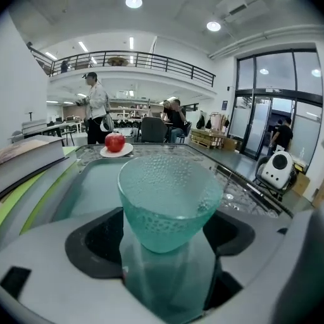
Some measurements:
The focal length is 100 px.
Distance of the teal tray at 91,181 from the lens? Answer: 0.19 meters
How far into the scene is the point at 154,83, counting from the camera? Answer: 3.27 meters
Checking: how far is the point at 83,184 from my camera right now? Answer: 0.18 meters
